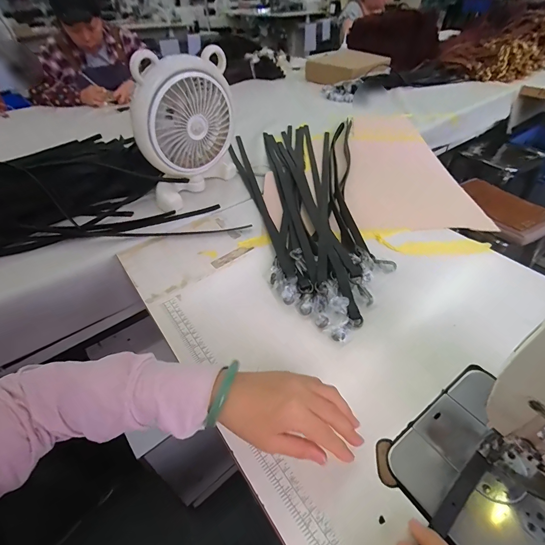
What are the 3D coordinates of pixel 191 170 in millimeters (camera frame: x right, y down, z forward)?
(-181, -227, 703)

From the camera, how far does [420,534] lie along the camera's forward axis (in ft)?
0.845

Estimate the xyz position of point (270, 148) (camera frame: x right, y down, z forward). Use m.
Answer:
(-0.006, -0.359, 0.911)

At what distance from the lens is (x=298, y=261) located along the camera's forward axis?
52.6 cm

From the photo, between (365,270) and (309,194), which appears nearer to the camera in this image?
(365,270)

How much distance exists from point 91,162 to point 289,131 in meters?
0.608

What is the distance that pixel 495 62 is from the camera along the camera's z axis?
1.436 metres

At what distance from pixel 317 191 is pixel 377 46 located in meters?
1.427

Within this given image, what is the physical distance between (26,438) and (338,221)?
53.6cm

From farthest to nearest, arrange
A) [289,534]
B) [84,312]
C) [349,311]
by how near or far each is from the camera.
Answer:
[84,312] → [349,311] → [289,534]

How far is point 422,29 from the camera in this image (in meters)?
1.515

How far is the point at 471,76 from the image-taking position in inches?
58.09

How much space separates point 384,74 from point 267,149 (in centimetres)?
84.4

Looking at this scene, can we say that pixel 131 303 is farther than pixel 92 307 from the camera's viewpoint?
Yes

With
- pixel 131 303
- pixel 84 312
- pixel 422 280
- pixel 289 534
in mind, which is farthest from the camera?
pixel 131 303

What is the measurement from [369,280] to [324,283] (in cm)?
7.4

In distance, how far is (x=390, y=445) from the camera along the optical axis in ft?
1.091

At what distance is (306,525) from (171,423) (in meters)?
0.153

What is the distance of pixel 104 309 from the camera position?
0.625 m

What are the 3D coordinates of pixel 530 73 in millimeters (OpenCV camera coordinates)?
(1233, -949, 1504)

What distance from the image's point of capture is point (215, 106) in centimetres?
66.0

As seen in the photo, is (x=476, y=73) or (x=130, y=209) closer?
(x=130, y=209)

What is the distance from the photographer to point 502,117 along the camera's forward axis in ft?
4.310
